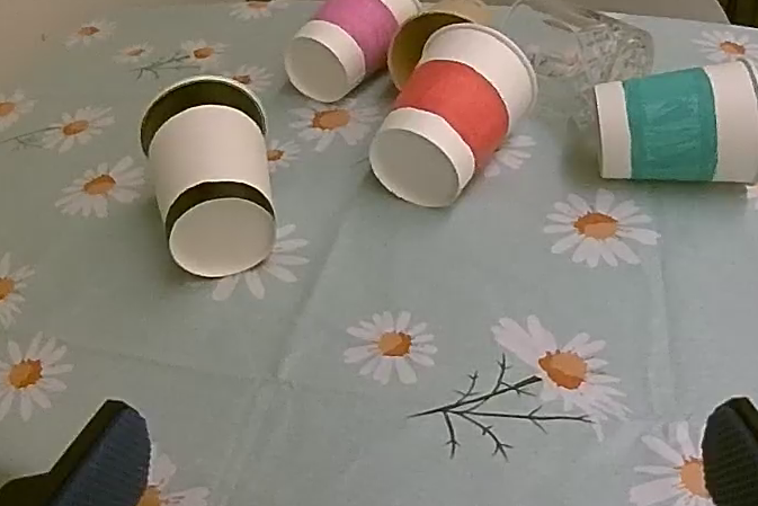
Input: If an outpainting tool extended the scene outward past the teal-banded cup at (695,124), away from the red-banded cup at (470,88), which border would grow, right or left?
Output: right
Input: A person stands in front of the camera, facing it. Which of their hands, left or right, is farther from the teal-banded cup at (695,124)?
Output: right
